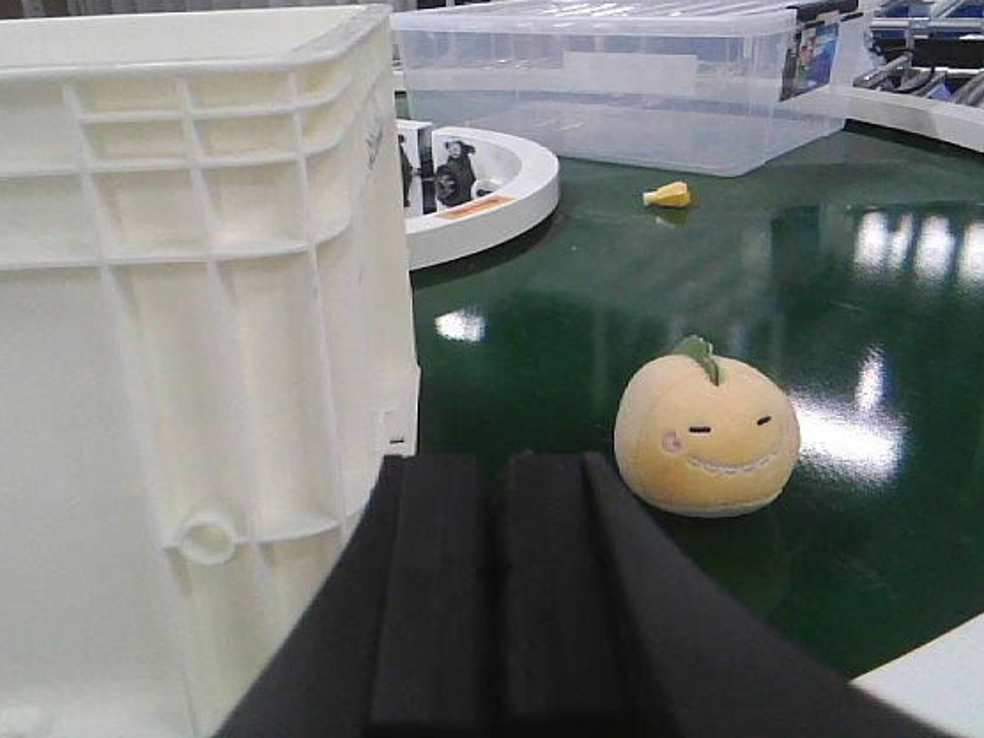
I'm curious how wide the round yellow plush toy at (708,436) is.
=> 7.9 centimeters
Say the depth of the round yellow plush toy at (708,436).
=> 37.8 centimeters
